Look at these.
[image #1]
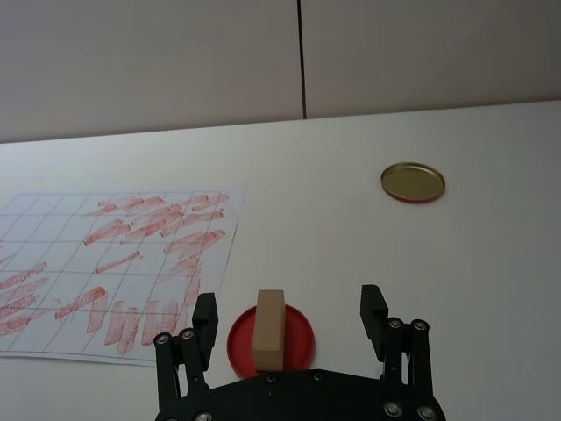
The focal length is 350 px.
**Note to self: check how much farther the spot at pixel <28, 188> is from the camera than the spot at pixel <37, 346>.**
16.1 cm

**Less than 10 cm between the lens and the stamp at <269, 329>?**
No

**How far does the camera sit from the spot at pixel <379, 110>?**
51.3 cm

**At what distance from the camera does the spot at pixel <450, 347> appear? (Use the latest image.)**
25.5 cm

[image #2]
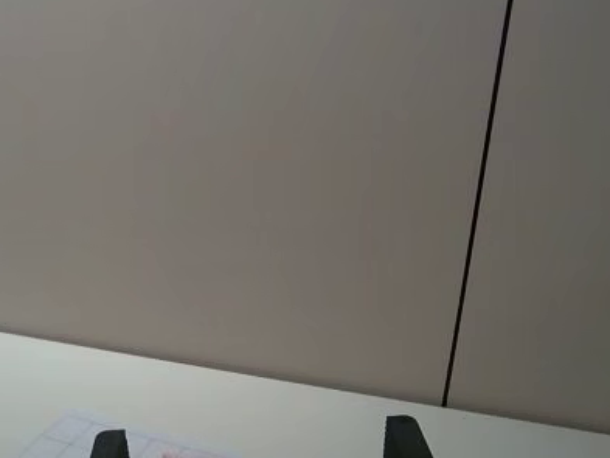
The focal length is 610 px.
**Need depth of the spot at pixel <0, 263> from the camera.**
69.6 cm

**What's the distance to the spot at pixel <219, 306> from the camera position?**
66.8 cm

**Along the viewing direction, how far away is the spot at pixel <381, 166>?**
58.6 cm

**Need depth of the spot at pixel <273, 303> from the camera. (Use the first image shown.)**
25.1 cm

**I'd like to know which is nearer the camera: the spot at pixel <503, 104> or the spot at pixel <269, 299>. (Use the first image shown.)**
The spot at pixel <269, 299>

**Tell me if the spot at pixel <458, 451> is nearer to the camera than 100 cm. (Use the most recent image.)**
Yes

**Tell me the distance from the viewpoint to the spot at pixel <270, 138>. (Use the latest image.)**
59.3 cm

